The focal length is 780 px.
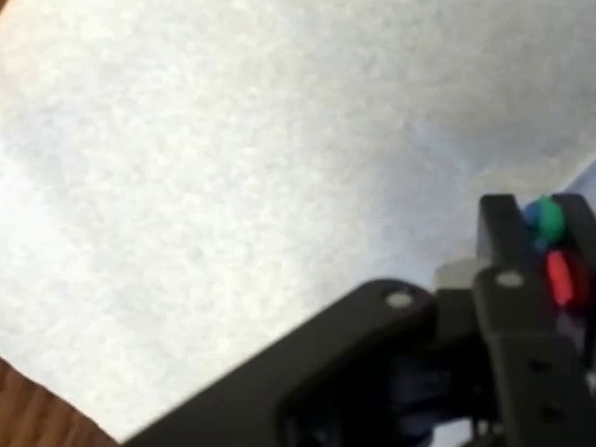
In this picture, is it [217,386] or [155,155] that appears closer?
[217,386]

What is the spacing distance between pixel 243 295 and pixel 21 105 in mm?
69

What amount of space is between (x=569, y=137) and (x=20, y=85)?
126 mm

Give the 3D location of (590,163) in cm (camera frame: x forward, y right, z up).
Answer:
(17.2, 6.7, 1.4)

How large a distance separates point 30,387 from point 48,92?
84mm

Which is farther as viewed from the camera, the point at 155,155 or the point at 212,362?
the point at 212,362

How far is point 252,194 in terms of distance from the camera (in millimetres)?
187

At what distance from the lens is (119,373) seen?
0.706 feet

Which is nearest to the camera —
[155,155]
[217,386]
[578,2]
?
[217,386]

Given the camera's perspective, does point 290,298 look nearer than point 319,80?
No

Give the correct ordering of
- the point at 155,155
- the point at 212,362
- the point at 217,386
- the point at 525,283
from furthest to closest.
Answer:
the point at 212,362
the point at 155,155
the point at 525,283
the point at 217,386

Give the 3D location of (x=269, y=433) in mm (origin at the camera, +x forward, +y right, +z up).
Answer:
(94, -3, -25)

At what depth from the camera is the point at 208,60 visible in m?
0.17

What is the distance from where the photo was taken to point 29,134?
190 millimetres

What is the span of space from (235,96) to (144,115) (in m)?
0.02

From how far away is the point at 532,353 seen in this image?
0.323 ft

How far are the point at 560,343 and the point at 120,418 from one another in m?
0.15

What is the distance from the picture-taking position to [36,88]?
18.4 cm

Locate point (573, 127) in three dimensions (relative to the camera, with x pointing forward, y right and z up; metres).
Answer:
(0.169, 0.062, 0.022)

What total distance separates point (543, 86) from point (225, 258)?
0.285 feet

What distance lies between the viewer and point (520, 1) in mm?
159

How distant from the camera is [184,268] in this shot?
199 millimetres

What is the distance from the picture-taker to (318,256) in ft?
0.63
